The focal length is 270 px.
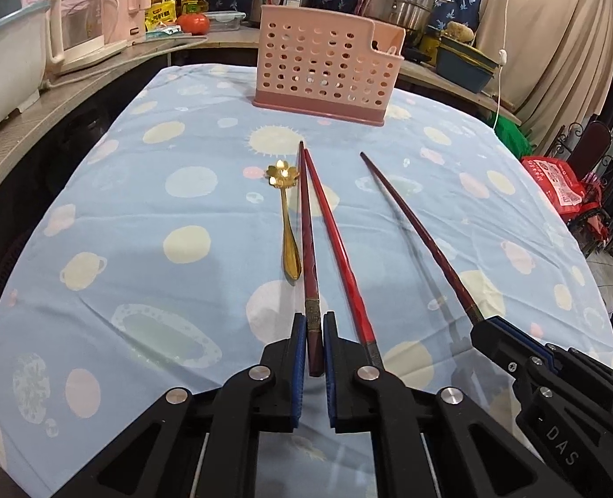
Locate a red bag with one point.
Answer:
(555,180)

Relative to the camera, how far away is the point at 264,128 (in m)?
0.29

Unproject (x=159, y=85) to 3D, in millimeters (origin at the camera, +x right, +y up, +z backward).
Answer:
(-266, 292, -371)

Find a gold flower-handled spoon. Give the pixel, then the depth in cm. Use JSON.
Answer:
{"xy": [288, 224], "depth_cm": 20.5}

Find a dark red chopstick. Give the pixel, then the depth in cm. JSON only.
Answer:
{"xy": [307, 237], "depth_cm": 19.2}

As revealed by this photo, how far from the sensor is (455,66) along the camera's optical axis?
2.032ft

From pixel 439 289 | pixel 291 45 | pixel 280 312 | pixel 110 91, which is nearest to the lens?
pixel 280 312

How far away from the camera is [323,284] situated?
0.576 feet

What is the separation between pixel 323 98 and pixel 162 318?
1.037 ft

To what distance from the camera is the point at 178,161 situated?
23.6 cm

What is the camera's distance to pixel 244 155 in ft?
0.83

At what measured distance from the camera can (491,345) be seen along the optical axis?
123 mm

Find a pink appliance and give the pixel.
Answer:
(89, 21)

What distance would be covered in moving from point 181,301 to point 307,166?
0.551 ft

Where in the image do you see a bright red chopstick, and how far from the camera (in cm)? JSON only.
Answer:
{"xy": [339, 250], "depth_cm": 19.2}

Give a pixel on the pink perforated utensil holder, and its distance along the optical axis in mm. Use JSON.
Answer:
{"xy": [326, 73], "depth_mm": 295}

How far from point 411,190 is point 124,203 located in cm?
27.1

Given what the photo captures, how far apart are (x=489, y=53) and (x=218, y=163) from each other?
1315 millimetres

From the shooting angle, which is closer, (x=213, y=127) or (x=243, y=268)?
(x=243, y=268)

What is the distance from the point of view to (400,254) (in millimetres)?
201

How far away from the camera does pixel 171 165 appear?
23.2cm

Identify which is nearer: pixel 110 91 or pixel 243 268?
pixel 243 268

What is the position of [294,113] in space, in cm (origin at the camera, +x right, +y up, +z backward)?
(-1.6, 18.0, -32.9)
